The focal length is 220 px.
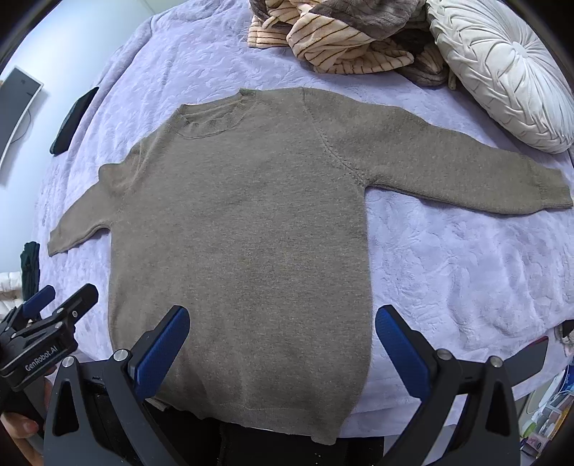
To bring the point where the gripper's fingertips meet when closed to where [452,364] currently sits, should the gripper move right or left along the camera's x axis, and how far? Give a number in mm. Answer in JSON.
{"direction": "right", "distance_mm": 61}

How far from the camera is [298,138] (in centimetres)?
27.4

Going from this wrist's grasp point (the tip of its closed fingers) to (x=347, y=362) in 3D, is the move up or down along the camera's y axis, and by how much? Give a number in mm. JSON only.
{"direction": "down", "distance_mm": 89}

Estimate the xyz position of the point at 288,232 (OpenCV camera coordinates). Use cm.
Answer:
(0.7, -1.3, 25.0)

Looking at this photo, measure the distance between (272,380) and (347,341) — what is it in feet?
0.310

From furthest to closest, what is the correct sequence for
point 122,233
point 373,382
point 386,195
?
point 122,233 > point 386,195 > point 373,382

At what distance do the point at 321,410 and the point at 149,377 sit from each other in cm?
21.7

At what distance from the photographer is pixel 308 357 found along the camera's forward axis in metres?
0.213

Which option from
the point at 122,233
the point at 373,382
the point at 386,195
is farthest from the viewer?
the point at 122,233

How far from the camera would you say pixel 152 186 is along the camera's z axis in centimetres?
30.7

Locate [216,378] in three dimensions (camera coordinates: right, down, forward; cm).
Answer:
(-8.1, 16.3, 22.5)

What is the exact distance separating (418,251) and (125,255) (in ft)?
1.357

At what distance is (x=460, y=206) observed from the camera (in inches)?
8.30

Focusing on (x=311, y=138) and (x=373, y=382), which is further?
(x=311, y=138)

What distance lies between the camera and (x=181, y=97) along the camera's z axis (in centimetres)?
34.5

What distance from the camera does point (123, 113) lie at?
14.89 inches

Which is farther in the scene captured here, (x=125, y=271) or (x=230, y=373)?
(x=125, y=271)

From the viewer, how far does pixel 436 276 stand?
202mm

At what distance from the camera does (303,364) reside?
0.213m

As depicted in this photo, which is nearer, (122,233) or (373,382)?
(373,382)

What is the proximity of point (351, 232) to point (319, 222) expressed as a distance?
3.8cm

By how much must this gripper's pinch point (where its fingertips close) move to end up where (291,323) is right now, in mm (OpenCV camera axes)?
(8, 48, 96)

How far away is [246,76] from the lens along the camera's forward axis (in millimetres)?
322

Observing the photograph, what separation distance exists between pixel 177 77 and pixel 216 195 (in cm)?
37.0

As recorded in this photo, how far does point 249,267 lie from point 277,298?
1.86 inches

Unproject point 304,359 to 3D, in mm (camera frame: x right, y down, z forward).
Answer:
(23, 124, 214)

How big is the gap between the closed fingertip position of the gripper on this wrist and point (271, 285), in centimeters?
11.2
